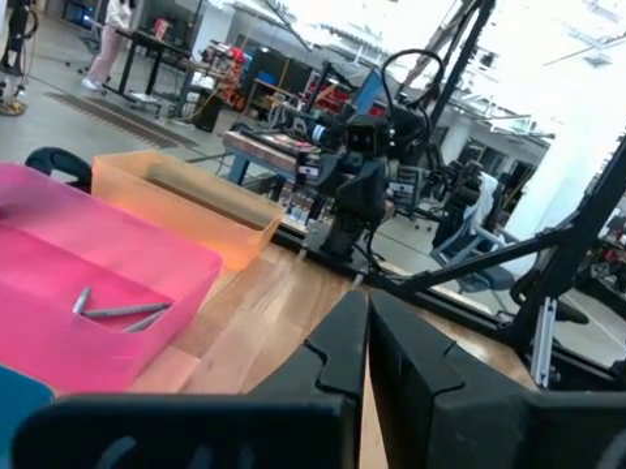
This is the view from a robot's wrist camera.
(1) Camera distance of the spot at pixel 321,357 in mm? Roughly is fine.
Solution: 69 millimetres
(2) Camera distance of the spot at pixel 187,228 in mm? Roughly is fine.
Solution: 595 millimetres
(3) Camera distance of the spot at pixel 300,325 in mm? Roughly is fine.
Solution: 531 millimetres
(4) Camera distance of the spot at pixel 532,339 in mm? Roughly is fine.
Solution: 732 millimetres
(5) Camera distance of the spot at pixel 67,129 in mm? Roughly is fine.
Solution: 3777 millimetres
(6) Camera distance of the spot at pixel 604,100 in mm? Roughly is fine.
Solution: 4117 millimetres
